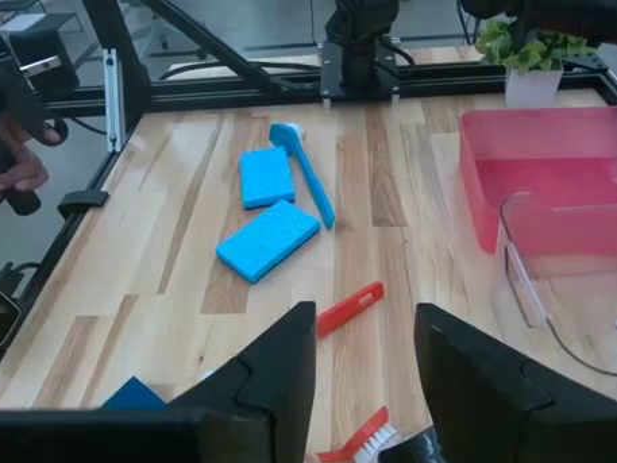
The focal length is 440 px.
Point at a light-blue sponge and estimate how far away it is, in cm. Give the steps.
Location: (284, 227)
Edges: (232, 267), (301, 210)
Apparent size = sqrt((301 - 232)^2 + (267 - 210)^2) = 89 px
Actual size: about 9.9 cm
Depth = focal length * actual size / apparent size = 440 * 9.9 / 89 = 48.9 cm
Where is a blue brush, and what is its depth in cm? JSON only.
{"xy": [286, 132], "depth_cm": 56.2}
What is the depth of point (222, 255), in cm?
45.0
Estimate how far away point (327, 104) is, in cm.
64.5
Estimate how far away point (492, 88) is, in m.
0.642
